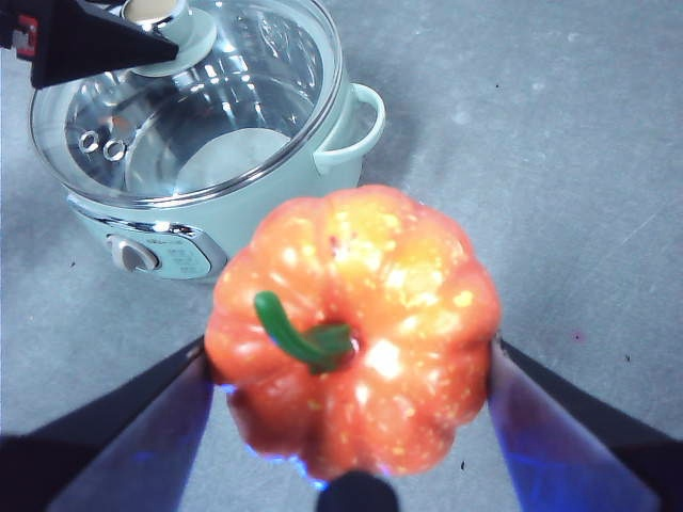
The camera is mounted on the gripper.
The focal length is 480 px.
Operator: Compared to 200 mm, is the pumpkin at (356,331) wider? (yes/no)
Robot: no
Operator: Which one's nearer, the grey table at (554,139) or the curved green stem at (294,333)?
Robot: curved green stem
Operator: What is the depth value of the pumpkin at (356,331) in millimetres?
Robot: 109
